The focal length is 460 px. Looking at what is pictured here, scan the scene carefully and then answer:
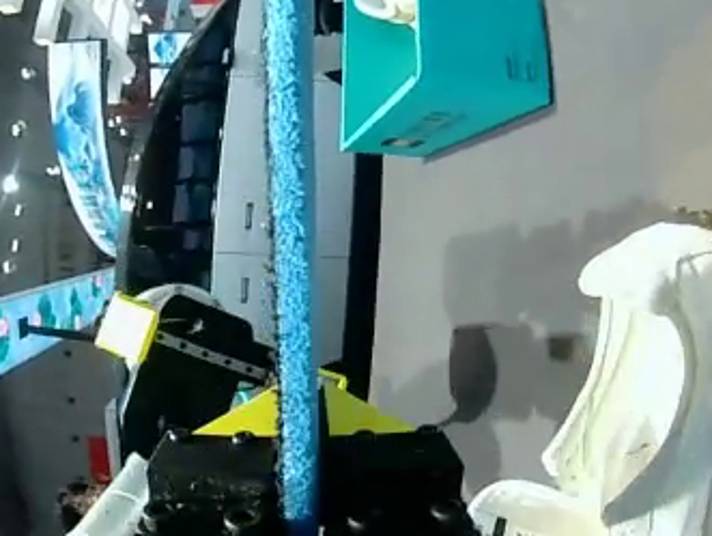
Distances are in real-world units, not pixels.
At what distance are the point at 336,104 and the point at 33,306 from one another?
575.7cm

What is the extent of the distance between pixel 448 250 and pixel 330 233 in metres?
2.090

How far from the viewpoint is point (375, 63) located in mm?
703

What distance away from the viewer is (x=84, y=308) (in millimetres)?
6227

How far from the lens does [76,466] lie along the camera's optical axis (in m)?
5.359

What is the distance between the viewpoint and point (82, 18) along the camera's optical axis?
528.0 cm

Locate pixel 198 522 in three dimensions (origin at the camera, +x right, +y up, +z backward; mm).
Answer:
(-26, -46, -69)

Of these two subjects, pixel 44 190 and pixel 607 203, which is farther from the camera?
pixel 44 190

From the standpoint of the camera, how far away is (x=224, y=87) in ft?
8.253

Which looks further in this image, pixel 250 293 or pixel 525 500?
pixel 250 293

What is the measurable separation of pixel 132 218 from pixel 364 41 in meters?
2.298

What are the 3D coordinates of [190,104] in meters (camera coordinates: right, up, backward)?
(-0.992, 0.983, -2.497)

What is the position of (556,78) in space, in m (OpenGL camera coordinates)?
(0.193, 0.171, -0.374)

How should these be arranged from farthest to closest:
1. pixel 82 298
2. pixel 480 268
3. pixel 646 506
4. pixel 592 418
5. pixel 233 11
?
pixel 82 298, pixel 233 11, pixel 480 268, pixel 592 418, pixel 646 506

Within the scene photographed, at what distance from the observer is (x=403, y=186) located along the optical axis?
85.1 centimetres

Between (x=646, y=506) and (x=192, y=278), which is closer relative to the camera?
(x=646, y=506)

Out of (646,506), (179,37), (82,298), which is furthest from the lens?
(82,298)

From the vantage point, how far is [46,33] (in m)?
4.797

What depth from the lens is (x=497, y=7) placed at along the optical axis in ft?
1.190

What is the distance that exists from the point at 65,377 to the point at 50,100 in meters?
4.046

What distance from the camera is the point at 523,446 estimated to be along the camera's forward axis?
41.8 centimetres

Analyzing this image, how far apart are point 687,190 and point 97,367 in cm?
672.2

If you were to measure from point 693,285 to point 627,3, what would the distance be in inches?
9.57
